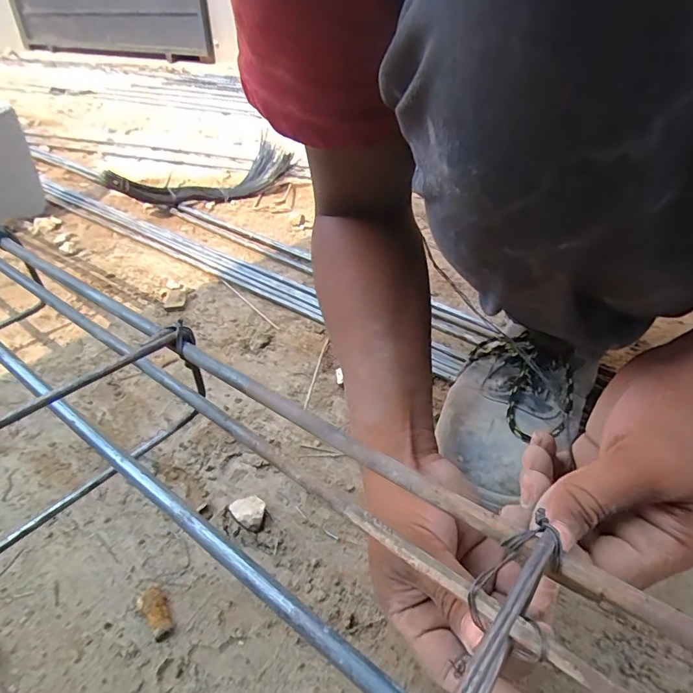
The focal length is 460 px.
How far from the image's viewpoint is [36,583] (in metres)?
0.312

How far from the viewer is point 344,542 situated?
337 mm

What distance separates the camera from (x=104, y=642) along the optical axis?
28.2cm

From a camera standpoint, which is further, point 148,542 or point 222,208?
point 222,208

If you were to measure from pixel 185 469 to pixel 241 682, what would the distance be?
17.7 centimetres

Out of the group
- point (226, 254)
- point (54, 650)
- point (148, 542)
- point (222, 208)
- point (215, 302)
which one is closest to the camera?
point (54, 650)

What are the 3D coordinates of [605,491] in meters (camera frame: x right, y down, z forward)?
(0.103, 0.057, 0.182)

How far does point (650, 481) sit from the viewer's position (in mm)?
174

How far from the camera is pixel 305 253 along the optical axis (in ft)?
2.431

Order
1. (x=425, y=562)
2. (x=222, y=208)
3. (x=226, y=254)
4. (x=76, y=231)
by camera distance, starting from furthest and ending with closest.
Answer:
(x=222, y=208)
(x=76, y=231)
(x=226, y=254)
(x=425, y=562)

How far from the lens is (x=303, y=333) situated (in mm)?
571

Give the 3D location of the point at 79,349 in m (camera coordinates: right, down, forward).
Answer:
(-0.308, 0.003, 0.529)

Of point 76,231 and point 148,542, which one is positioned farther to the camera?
point 76,231

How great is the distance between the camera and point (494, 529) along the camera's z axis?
0.160 m

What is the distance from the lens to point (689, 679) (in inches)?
10.67

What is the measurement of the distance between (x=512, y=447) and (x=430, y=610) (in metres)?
0.140

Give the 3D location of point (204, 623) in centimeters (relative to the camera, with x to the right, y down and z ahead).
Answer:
(-9.0, 17.6, 29.0)

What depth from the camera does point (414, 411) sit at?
298mm

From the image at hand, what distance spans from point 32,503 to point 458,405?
13.72 inches

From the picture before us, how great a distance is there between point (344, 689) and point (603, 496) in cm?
18.9

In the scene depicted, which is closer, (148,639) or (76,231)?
(148,639)

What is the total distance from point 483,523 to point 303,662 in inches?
7.25

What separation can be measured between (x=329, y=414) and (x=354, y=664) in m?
0.307
